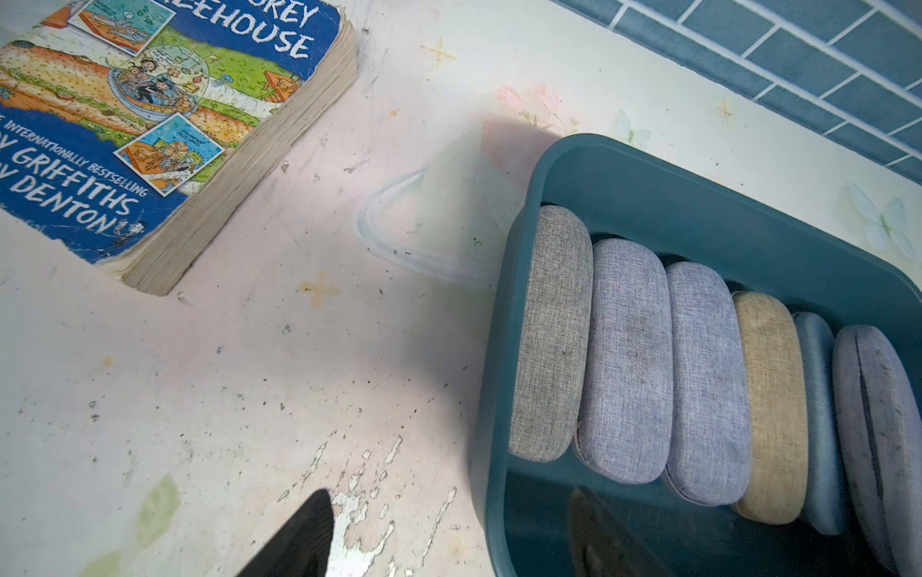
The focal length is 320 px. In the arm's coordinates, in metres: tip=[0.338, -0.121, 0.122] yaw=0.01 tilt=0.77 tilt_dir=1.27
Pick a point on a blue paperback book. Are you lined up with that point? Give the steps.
Blue paperback book: pixel (150, 126)
Where the gripper would land, going straight down: (400, 439)
Error right in the picture: about -0.144 m
Error up in the picture: about 0.158 m
Picture right, in the arm's axes = (cos(yaw), sin(yaw)) = (cos(0.01), sin(0.01)) = (1.000, 0.010)
Picture up, in the arm's axes = (-sin(yaw), cos(yaw)) = (-0.010, 1.000)
Move = error right * picture right + error up * picture up = -0.144 * (1.000, 0.010) + 0.158 * (-0.010, 1.000) = (-0.146, 0.157) m
Target = tip + move = (0.338, -0.121) + (-0.146, 0.157) = (0.192, 0.036) m
Distance to move = sqrt((-0.146)^2 + 0.157^2) = 0.214 m
Lined up (within 0.02 m)? 0.214 >= 0.02, so no
